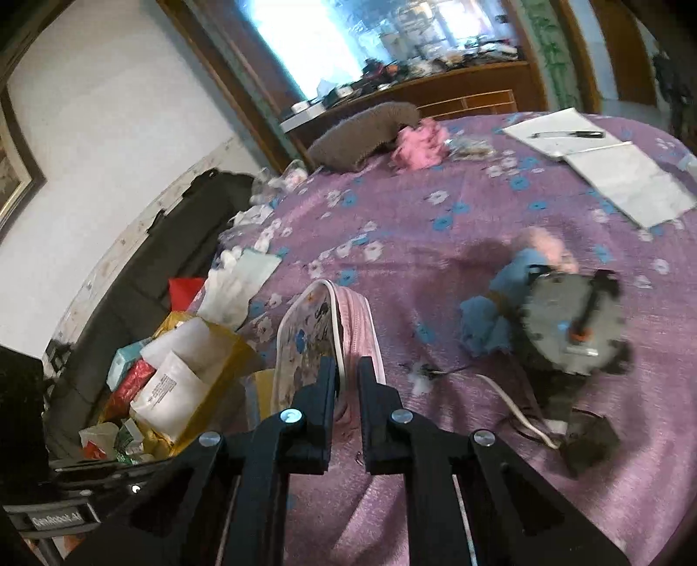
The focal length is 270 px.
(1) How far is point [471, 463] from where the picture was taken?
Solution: Somewhere near 0.060 m.
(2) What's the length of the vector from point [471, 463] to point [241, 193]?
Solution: Approximately 1.458 m.
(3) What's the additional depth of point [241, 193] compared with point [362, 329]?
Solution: By about 1.125 m.
